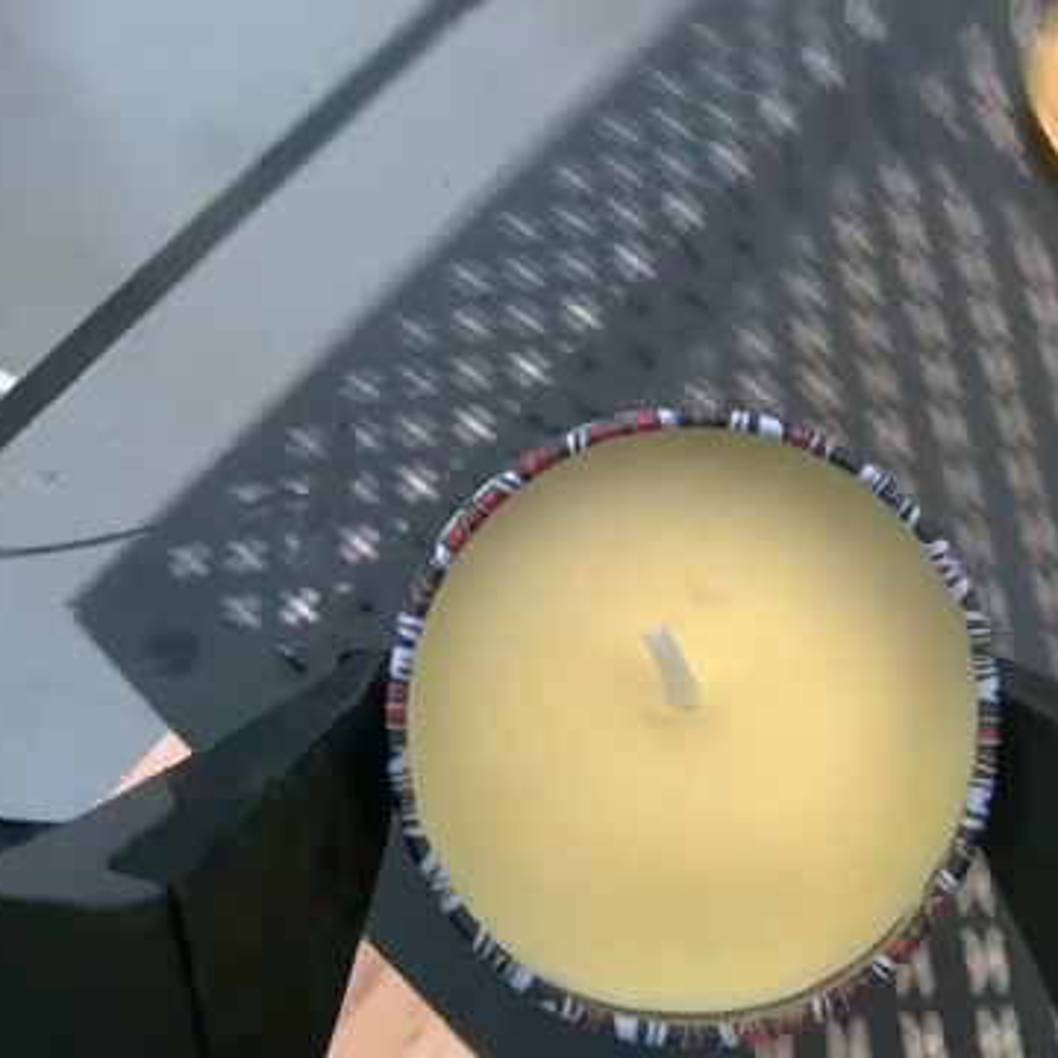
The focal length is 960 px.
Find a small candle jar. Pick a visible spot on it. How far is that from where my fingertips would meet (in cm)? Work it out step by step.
Where the fingertips would meet: at (687, 704), depth: about 11.0 cm
Small candle jar: at (686, 721), depth: about 9.4 cm
Forward = object depth - fingertip depth = 9.4 - 11.0 = -1.6 cm
Right of the fingertips: about -0.1 cm
Down from the fingertips: about -0.1 cm
Distance = sqrt(forward^2 + right^2 + down^2) = sqrt((-1.6)^2 + (-0.1)^2 + (-0.1)^2) = 1.6 cm
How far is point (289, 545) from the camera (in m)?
0.183
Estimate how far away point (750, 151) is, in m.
0.203
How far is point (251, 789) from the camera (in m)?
0.072
